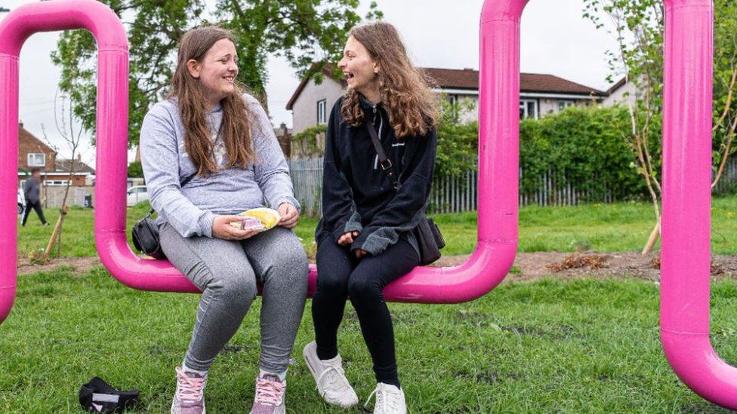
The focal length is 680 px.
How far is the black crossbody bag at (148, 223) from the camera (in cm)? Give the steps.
Edges: (190, 174), (159, 259)
True size: about 37.3 cm
Size in pixels = sqrt((190 - 159)^2 + (259 - 174)^2) = 90 px
Distance = focal length * true size / size in pixels = 680 * 37.3 / 90 = 281.8 cm
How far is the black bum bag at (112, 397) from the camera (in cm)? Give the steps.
Edges: (81, 385), (135, 405)
True size: about 23.5 cm
Size in pixels = sqrt((135 - 81)^2 + (405 - 385)^2) = 58 px
Distance = focal length * true size / size in pixels = 680 * 23.5 / 58 = 275.5 cm
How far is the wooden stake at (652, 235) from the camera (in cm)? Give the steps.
Edges: (660, 218), (642, 254)
True size: about 39.4 cm
Size in pixels = sqrt((660 - 642)^2 + (254 - 218)^2) = 40 px
Distance = focal length * true size / size in pixels = 680 * 39.4 / 40 = 669.8 cm
